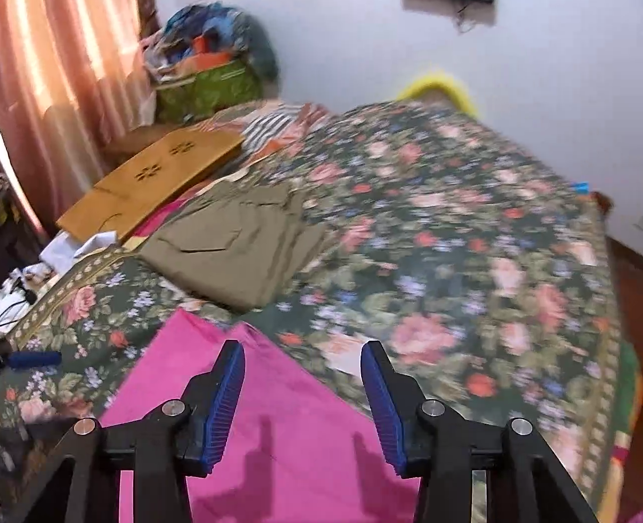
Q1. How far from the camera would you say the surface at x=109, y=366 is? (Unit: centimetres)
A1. Measured from the camera, the surface at x=109, y=366 is 27.4cm away.

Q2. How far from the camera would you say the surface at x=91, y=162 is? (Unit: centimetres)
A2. Measured from the camera, the surface at x=91, y=162 is 123.7cm away.

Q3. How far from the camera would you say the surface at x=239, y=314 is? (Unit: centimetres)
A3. Measured from the camera, the surface at x=239, y=314 is 33.1cm away.

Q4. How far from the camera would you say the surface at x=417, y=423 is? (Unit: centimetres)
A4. Measured from the camera, the surface at x=417, y=423 is 7.2cm away.

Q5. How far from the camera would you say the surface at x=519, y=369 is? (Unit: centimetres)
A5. Measured from the camera, the surface at x=519, y=369 is 25.7cm away.

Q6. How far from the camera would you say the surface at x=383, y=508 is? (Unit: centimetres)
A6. Measured from the camera, the surface at x=383, y=508 is 14.5cm away.

